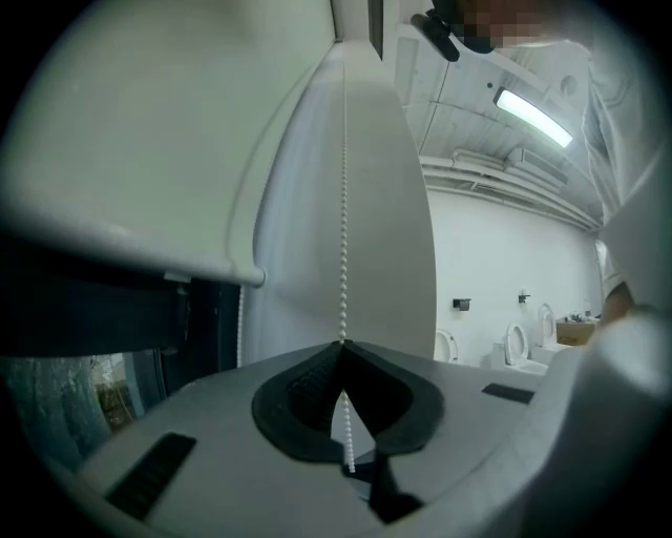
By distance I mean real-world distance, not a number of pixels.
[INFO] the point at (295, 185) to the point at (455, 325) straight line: 75.7 in
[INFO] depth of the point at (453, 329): 55.0 in
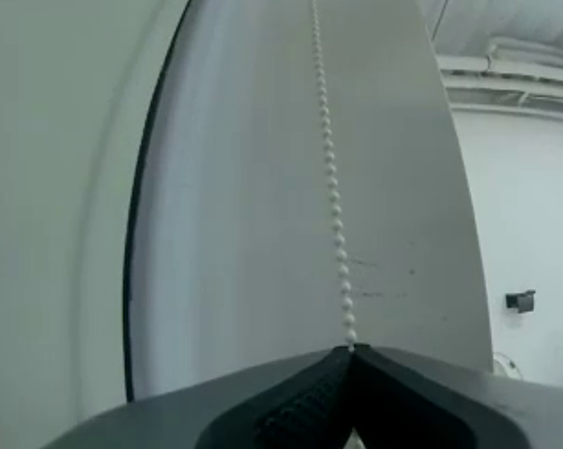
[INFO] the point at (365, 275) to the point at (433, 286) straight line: 1.6 in
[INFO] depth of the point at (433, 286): 5.5 in
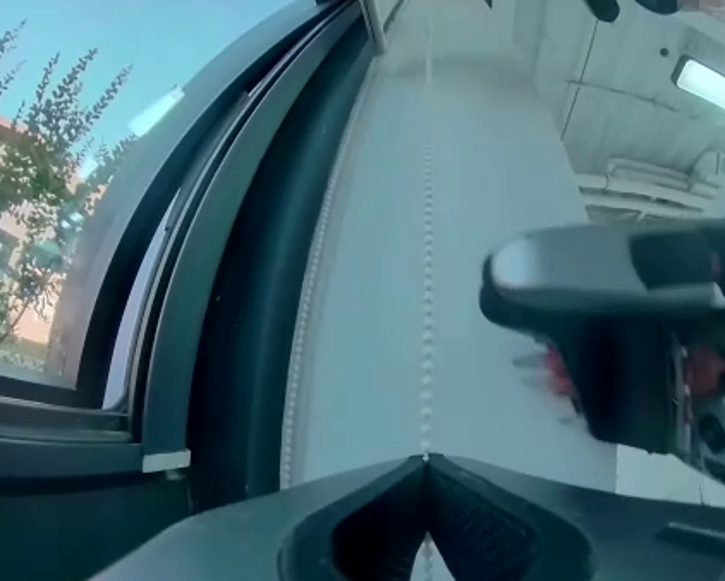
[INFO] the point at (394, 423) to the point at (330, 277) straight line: 4.5 in
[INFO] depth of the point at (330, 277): 7.9 in
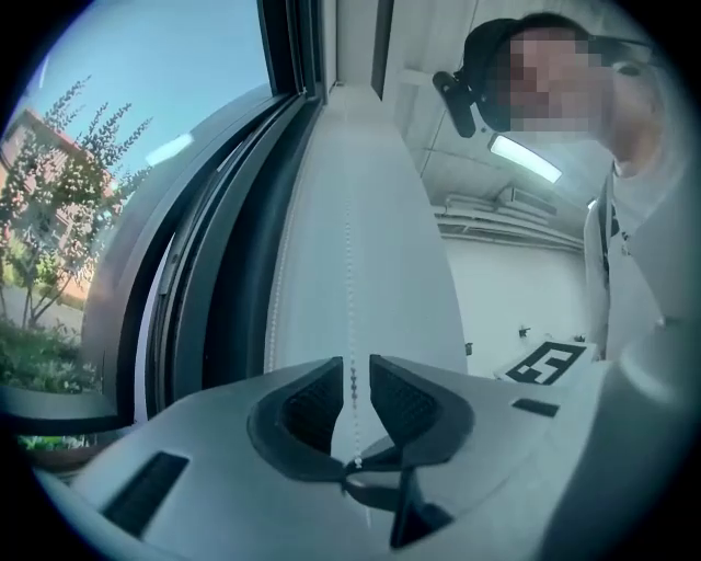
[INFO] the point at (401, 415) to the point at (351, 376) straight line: 3.9 in
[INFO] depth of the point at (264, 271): 6.6 in
